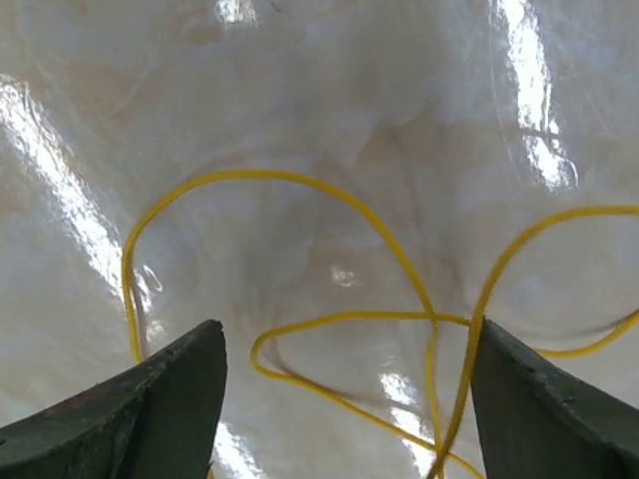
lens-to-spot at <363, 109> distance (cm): 13.5
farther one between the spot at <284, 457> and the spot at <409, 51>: spot at <284, 457>
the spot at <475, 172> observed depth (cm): 14.0
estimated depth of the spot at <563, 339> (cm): 16.0
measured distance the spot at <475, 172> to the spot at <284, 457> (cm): 10.8
